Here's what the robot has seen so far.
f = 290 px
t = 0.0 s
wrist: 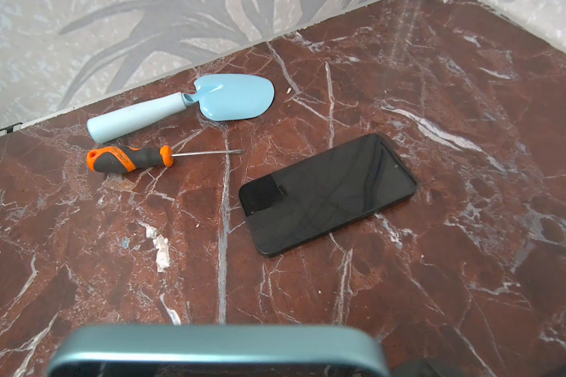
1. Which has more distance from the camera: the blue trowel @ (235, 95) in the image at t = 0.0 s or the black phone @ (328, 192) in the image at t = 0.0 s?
That would be the blue trowel.
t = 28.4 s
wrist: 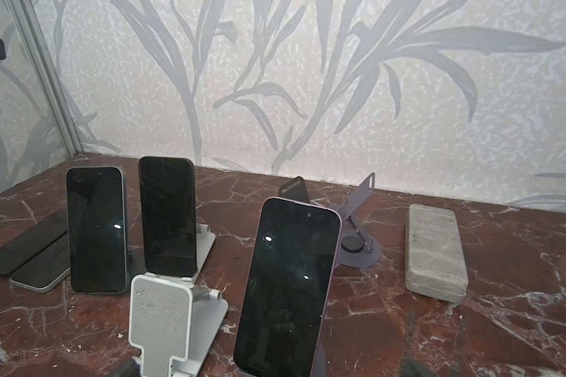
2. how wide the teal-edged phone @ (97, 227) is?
Close to 7.3 cm.
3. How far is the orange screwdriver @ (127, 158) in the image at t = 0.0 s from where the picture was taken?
Somewhere near 27.9 cm.
